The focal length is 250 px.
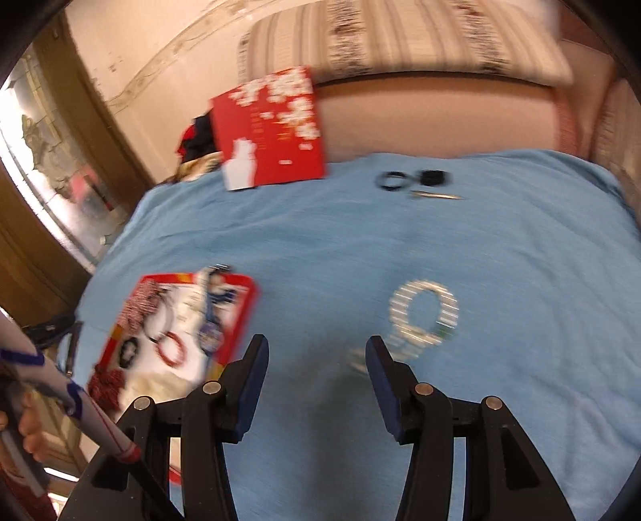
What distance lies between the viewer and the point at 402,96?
14.59 inches

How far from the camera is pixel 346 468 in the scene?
160mm

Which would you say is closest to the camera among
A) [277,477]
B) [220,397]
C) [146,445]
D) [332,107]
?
[146,445]

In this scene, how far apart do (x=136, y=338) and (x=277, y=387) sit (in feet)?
0.876

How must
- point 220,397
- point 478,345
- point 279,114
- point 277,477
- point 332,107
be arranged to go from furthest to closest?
1. point 332,107
2. point 279,114
3. point 478,345
4. point 277,477
5. point 220,397

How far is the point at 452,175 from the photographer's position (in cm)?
34.9

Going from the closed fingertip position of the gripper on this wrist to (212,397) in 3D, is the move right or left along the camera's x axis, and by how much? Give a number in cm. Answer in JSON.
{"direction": "left", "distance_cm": 3.6}

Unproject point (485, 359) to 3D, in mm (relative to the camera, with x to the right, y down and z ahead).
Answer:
(157, 77, 180)

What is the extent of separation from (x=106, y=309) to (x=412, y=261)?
0.619 meters

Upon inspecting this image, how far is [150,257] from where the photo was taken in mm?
467

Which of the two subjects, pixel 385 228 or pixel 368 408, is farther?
pixel 385 228

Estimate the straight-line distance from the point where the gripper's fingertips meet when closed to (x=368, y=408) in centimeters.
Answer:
11.0

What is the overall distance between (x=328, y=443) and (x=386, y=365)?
142 mm

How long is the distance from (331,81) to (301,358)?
0.515 m

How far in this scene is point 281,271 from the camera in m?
0.320

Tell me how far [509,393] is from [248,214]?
1.543 ft

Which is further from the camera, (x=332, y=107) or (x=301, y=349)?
(x=332, y=107)

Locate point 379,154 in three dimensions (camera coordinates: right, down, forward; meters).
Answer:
(0.134, -0.260, 0.465)

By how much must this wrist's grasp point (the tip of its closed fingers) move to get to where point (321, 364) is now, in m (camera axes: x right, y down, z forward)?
(0.004, 0.050, 0.101)

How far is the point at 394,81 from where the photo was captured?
355 millimetres

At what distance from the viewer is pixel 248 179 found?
49.4cm

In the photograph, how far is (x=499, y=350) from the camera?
17.8 centimetres

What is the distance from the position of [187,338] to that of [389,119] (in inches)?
20.87

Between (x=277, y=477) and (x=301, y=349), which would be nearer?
(x=277, y=477)

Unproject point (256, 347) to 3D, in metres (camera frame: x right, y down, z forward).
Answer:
(-0.027, 0.032, 0.106)

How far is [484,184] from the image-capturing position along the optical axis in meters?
0.311

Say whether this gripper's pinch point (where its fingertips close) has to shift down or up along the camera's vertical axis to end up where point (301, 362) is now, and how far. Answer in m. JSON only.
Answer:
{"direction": "down", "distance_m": 0.050}
